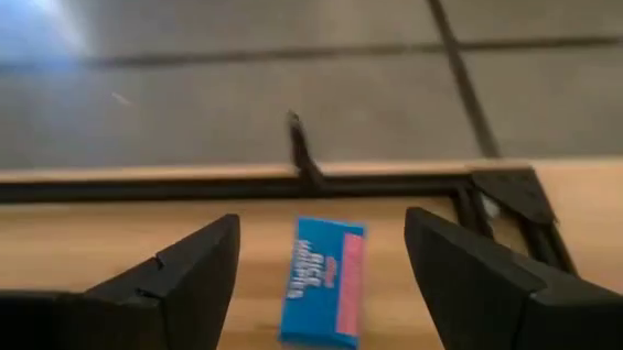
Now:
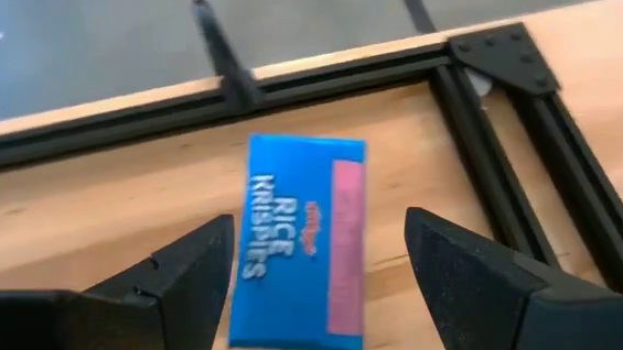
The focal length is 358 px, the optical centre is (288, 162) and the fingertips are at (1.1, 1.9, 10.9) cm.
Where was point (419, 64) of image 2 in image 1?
[444, 184]
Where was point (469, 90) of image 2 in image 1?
[480, 210]
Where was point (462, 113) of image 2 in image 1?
[472, 226]
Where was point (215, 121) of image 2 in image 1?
[286, 197]
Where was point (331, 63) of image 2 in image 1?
[380, 172]
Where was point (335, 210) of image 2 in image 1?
[344, 263]
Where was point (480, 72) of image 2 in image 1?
[491, 198]
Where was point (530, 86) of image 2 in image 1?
[531, 215]
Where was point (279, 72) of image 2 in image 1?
[341, 172]
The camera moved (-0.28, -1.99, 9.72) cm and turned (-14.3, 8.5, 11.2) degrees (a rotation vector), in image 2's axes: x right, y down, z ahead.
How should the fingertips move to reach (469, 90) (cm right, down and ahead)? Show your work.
In image 1: (480, 210)
Lens distortion: small
With the camera's turn undone = (480, 210) rotated by (14.3, -8.5, -11.2) degrees = (415, 89)
Disparity in x = 415 − 469 = -54 px
Pixels from centre = 415 − 288 = 127 px
Depth = (focal length × move right − pixels from centre × move ahead) ÷ disparity = (358 × (-0.28) − 127 × 9.72) ÷ (-54) = (-100.24 − 1234.44) ÷ (-54) = -1334.68 ÷ (-54) = 24.7 cm
Right of the camera = (x − centre x) × depth ÷ focal length = (469 − 288) × 24.7 ÷ 358 = 12.5 cm
Down from the camera = (y − centre y) × depth ÷ focal length = (90 − 162) × 24.7 ÷ 358 = -5.0 cm
From the fingertips = (right, down, depth) − fingertips = (12.5, -5.0, 24.7) − (1.1, 1.9, 10.9) = (11.4, -6.9, 13.8) cm
Is that point where the fingertips would close? no
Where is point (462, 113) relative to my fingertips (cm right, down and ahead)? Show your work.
In image 1: (472, 226)
Lens distortion: small
With the camera's turn undone = (472, 226) rotated by (14.3, -8.5, -11.2) degrees = (409, 106)
Disparity in x = 409 − 462 = -53 px
Pixels from centre = 409 − 288 = 121 px
Depth = (focal length × move right − pixels from centre × move ahead) ÷ disparity = (358 × (-0.28) − 121 × 9.72) ÷ (-53) = (-100.24 − 1176.12) ÷ (-53) = -1276.36 ÷ (-53) = 24.1 cm
Right of the camera = (x − centre x) × depth ÷ focal length = (462 − 288) × 24.1 ÷ 358 = 11.7 cm
Down from the camera = (y − centre y) × depth ÷ focal length = (113 − 162) × 24.1 ÷ 358 = -3.3 cm
From the fingertips = (right, down, depth) − fingertips = (11.7, -3.3, 24.1) − (1.1, 1.9, 10.9) = (10.6, -5.2, 13.2) cm
Is that point where the fingertips would close? no
